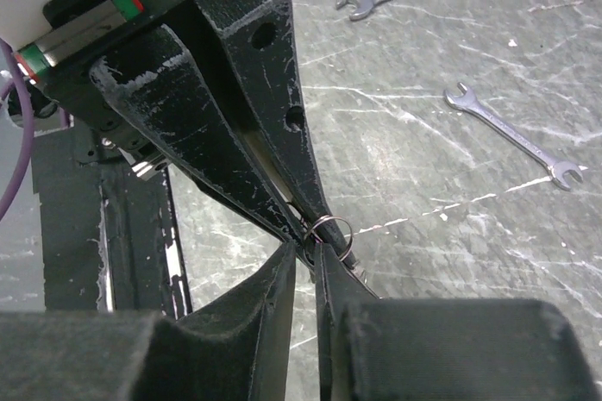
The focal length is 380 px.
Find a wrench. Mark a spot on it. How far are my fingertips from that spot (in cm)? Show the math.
Where the fingertips would meet: at (306, 252), depth: about 14.9 cm
Wrench: at (465, 103), depth: about 42.5 cm
Forward = object depth - fingertip depth = 42.5 - 14.9 = 27.6 cm
Right of the fingertips: about 17.1 cm
Down from the fingertips: about -13.5 cm
Distance = sqrt(forward^2 + right^2 + down^2) = sqrt(27.6^2 + 17.1^2 + (-13.5)^2) = 35.2 cm
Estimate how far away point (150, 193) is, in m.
0.369
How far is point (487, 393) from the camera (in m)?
0.029
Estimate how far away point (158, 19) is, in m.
0.086
